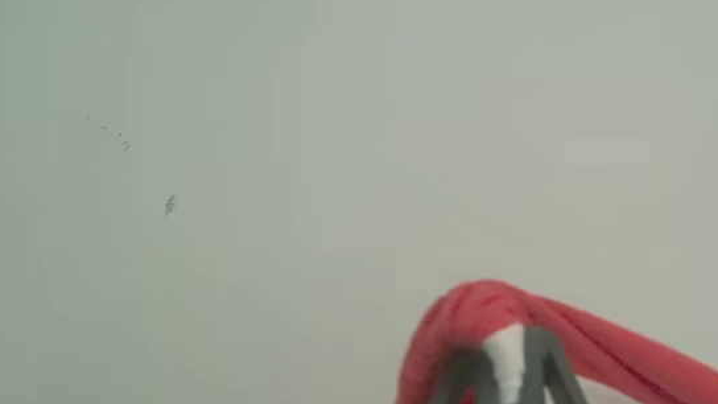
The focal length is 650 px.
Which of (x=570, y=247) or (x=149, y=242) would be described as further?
(x=570, y=247)

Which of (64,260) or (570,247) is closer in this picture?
(64,260)

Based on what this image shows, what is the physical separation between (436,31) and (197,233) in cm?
16.5

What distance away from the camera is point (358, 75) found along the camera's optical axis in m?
0.372

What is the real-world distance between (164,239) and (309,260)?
7.8 cm

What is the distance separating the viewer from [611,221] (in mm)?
404

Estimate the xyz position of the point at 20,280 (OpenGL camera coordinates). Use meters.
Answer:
(-0.159, -0.039, -0.333)

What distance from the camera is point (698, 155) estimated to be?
40.0cm

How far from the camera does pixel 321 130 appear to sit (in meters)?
0.375

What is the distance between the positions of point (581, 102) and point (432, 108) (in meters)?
0.091

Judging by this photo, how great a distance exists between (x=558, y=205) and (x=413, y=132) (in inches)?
4.04

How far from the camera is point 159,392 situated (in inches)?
14.16

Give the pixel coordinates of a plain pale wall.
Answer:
(163, 89)

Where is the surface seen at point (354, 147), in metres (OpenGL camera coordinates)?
(-0.001, 0.030, -0.380)

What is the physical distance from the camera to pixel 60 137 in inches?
12.75

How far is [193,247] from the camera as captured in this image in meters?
0.350

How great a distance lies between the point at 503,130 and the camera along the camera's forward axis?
1.261 feet

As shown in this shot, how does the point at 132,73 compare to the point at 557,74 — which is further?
the point at 557,74
